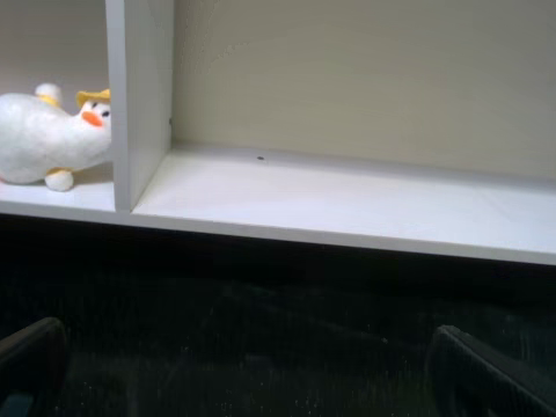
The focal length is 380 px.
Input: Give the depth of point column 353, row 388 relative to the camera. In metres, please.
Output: About 0.293 metres
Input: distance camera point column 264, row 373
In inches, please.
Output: About 11.5 inches
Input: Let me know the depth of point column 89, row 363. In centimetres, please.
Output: About 27.6 centimetres
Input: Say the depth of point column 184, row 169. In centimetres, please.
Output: About 38.6 centimetres
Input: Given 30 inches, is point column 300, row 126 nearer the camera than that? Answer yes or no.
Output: Yes
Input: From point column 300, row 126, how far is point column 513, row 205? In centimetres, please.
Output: About 24.6 centimetres
